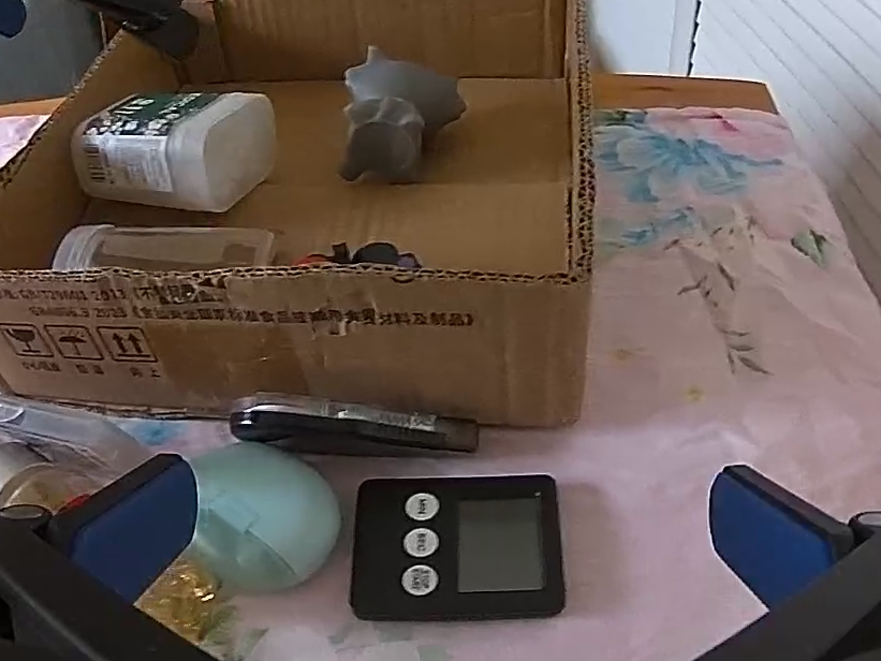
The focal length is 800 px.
> Numbering them 1 and 2 from the right in this photo, which gets number 1, the white bottle near <193, 148> or the grey figurine near <396, 109>?
A: the grey figurine
B: the white bottle
A
> Suppose a toss meant for the white bottle near <193, 148> hit the grey figurine near <396, 109> instead. Did it go wide to the right or left of the target, as seen by the camera?
A: left
B: right
B
